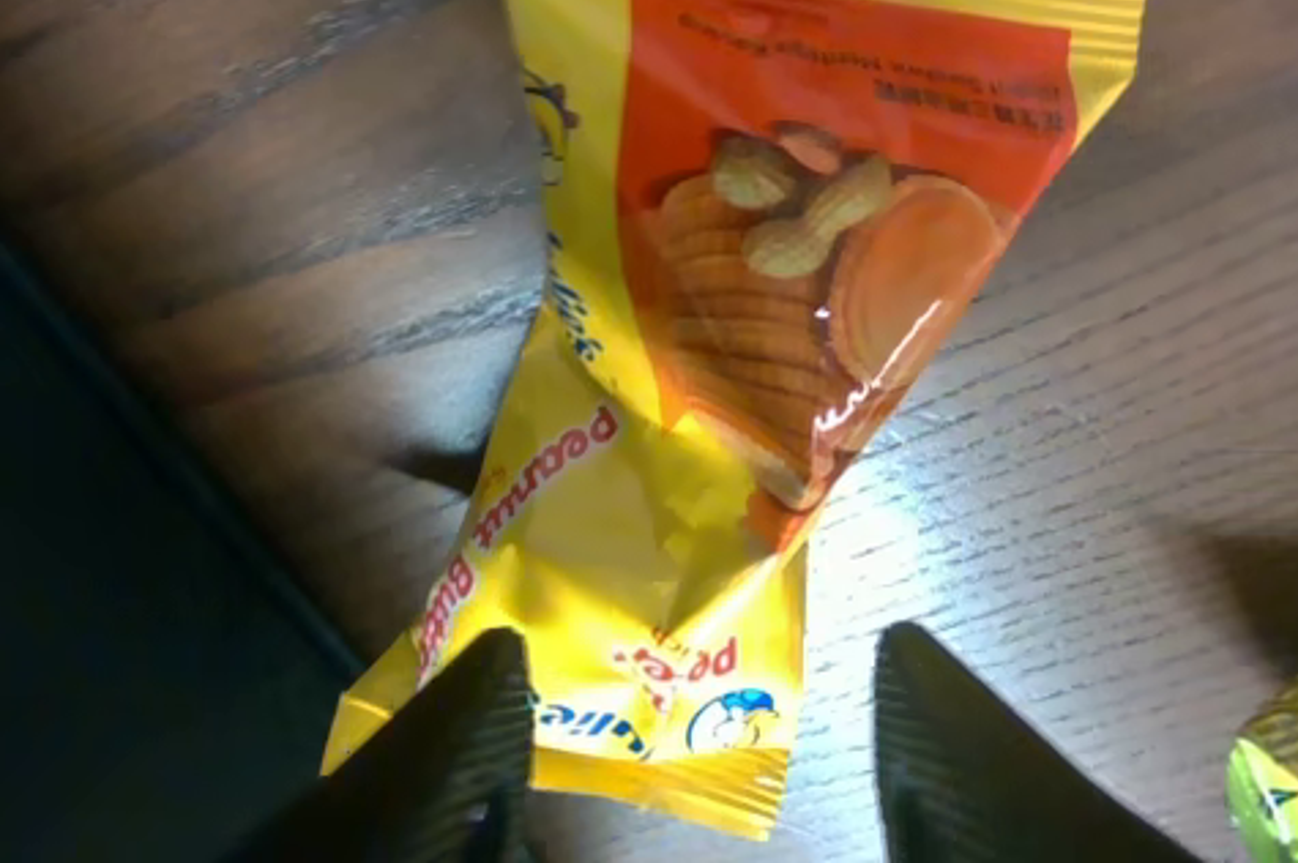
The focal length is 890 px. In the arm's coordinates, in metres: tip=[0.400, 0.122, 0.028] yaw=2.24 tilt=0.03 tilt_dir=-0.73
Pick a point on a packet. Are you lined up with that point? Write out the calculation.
Packet: at (829, 58)
Where the gripper would land: (690, 682)
Gap right in the picture: about 0.013 m
Gap up in the picture: about 0.063 m
Picture right, in the arm's axes = (cos(yaw), sin(yaw)) = (cos(2.24), sin(2.24)) = (-0.620, 0.784)
Picture up, in the arm's axes = (-sin(yaw), cos(yaw)) = (-0.784, -0.620)
Move = gap right * picture right + gap up * picture up = 0.013 * (-0.620, 0.784) + 0.063 * (-0.784, -0.620) = (-0.057, -0.029) m
Target = tip + move = (0.400, 0.122) + (-0.057, -0.029) = (0.343, 0.093) m
Length of the move = sqrt((-0.057)^2 + (-0.029)^2) = 0.064 m
Lined up (within 0.02 m)? 0.064 >= 0.02, so no
